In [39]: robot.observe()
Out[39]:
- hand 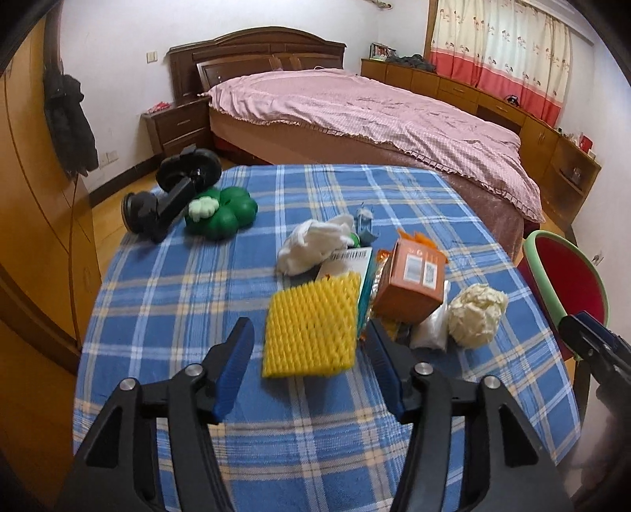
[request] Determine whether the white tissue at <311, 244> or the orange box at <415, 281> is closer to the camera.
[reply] The orange box.
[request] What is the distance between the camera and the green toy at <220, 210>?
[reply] 272 millimeters.
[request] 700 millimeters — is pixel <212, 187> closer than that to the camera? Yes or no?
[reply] Yes.
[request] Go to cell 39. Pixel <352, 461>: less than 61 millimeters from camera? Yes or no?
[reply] No.
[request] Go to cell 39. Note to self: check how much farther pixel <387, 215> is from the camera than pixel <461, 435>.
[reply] 185 millimeters.
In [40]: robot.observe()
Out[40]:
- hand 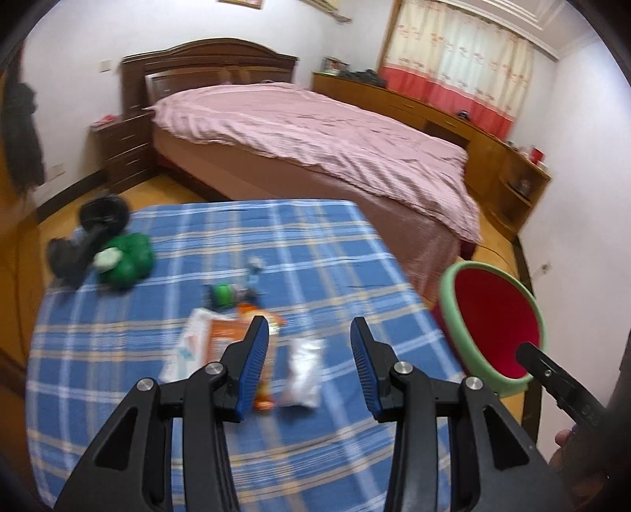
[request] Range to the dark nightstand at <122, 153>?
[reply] 1121 millimeters.
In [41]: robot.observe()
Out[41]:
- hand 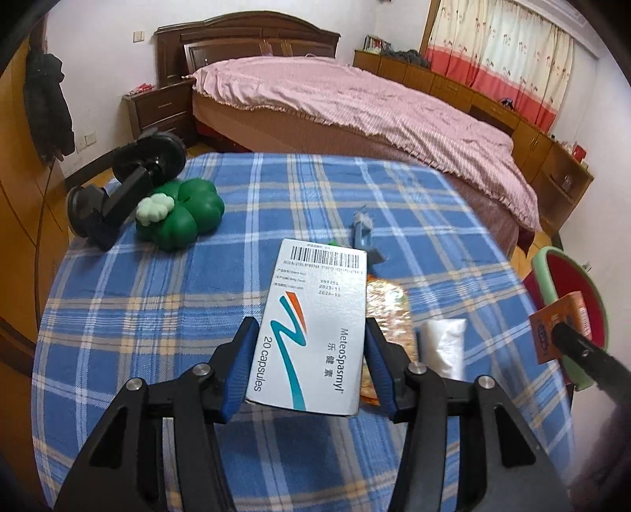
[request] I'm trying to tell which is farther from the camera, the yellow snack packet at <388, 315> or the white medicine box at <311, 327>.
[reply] The yellow snack packet.
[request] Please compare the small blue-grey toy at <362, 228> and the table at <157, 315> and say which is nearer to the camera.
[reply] The table.
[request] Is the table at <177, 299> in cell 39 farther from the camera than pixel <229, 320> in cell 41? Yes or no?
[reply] Yes.
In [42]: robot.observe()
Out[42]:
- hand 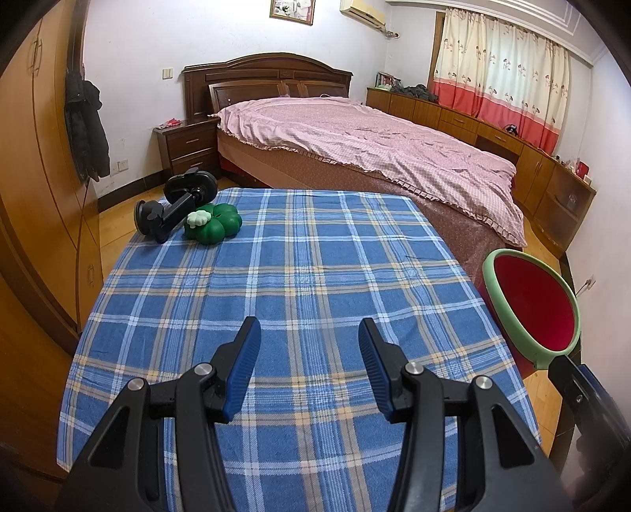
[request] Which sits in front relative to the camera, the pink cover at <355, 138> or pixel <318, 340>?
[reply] Pixel <318, 340>.
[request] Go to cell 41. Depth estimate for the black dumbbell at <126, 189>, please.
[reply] 188 millimeters.
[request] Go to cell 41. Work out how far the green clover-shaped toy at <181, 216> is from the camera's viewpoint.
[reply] 193 millimeters.
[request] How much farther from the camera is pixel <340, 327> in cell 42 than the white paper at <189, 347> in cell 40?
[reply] 58 millimeters.
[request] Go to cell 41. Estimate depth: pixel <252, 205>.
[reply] 251 millimeters.
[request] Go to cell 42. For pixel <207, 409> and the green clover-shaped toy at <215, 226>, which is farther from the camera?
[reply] The green clover-shaped toy at <215, 226>.
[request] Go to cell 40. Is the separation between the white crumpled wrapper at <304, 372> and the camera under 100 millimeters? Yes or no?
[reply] No.
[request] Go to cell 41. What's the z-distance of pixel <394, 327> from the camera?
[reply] 157 millimeters.
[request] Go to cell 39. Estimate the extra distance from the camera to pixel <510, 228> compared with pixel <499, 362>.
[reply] 432 millimeters.
